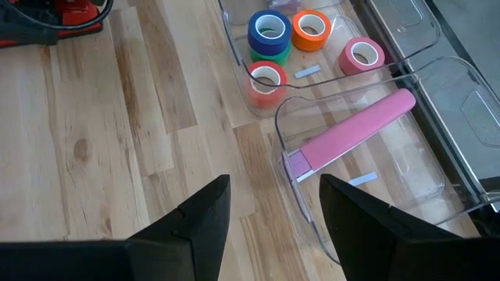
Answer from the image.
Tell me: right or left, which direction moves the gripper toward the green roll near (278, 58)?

right

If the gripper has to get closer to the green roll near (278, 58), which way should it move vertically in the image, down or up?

up

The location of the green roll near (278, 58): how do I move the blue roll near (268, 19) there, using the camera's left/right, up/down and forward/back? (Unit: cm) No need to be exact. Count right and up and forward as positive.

[2, -5, 1]

